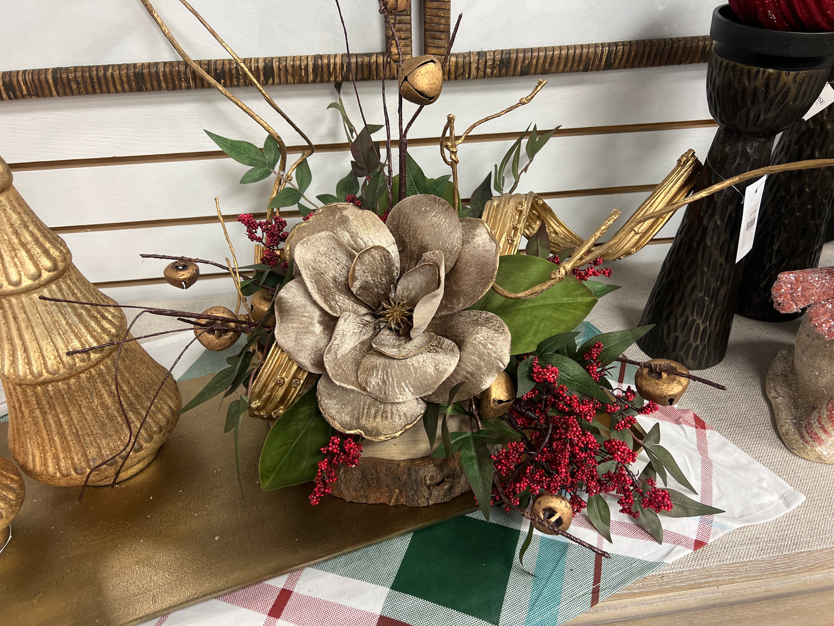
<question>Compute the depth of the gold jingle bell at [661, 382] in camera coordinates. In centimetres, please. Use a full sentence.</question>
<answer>The gold jingle bell at [661, 382] is at a depth of 50.5 cm.</answer>
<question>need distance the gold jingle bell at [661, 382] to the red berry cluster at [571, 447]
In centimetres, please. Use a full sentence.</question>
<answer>The distance from the gold jingle bell at [661, 382] to the red berry cluster at [571, 447] is 7.7 cm.</answer>
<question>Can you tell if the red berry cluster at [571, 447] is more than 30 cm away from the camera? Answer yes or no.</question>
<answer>yes</answer>
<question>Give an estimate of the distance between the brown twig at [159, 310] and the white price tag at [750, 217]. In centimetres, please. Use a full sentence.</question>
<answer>The distance from the brown twig at [159, 310] to the white price tag at [750, 217] is 51.0 cm.</answer>
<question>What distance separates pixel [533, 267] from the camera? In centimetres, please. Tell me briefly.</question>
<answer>The photo places pixel [533, 267] at a depth of 50.2 cm.</answer>
